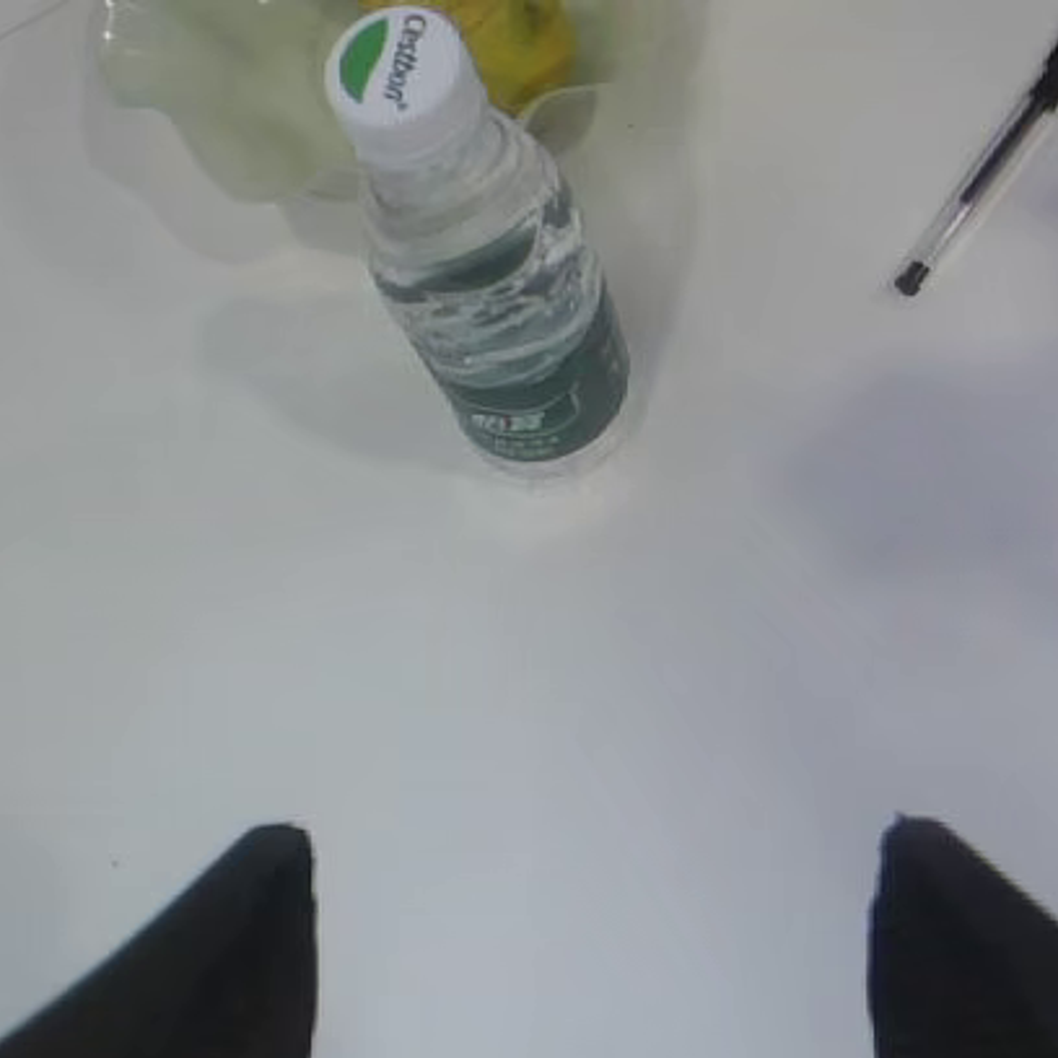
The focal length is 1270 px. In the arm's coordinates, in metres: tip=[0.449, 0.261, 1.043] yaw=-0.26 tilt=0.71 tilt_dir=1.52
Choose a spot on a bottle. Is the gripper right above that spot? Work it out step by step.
Bottle: at (488, 273)
Where the gripper would land: (740, 982)
Offset right in the picture ≈ -0.049 m
Offset up in the picture ≈ 0.164 m
Picture right, in the arm's axes = (cos(yaw), sin(yaw)) = (cos(-0.26), sin(-0.26)) = (0.966, -0.257)
Picture up, in the arm's axes = (-sin(yaw), cos(yaw)) = (0.257, 0.966)
Move = offset right * picture right + offset up * picture up = -0.049 * (0.966, -0.257) + 0.164 * (0.257, 0.966) = (-0.005, 0.171) m
Goal = tip + move = (0.449, 0.261) + (-0.005, 0.171) = (0.444, 0.432) m
Length of the move = sqrt((-0.005)^2 + 0.171^2) = 0.171 m
Lined up (within 0.02 m)? 0.171 >= 0.02, so no
